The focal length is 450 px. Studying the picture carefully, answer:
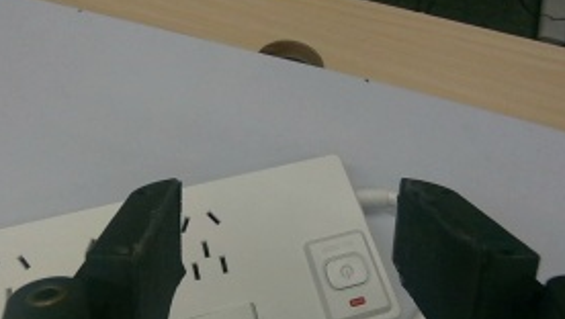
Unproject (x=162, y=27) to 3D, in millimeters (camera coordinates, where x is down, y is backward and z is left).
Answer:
(-98, -330, 89)

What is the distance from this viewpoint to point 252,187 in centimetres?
21.7

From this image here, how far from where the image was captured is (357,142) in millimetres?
263

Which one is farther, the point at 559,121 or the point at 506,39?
the point at 506,39

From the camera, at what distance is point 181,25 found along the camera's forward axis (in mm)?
331

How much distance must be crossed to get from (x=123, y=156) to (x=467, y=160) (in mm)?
196

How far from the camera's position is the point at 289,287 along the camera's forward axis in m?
0.19

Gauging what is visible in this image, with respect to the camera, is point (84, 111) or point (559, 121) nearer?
point (84, 111)

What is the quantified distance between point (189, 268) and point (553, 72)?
0.953ft

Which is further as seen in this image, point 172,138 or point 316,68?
point 316,68

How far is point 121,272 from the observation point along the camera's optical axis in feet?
0.22

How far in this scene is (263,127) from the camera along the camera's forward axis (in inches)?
10.38

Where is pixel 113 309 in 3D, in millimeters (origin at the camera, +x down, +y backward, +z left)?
(24, -69, 27)

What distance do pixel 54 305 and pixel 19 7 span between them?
309 mm

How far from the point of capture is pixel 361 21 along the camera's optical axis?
34.4cm

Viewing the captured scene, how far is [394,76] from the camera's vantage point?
12.60 inches

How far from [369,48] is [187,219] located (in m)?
0.20

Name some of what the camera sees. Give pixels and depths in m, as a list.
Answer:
- strip (267, 248): 0.201 m
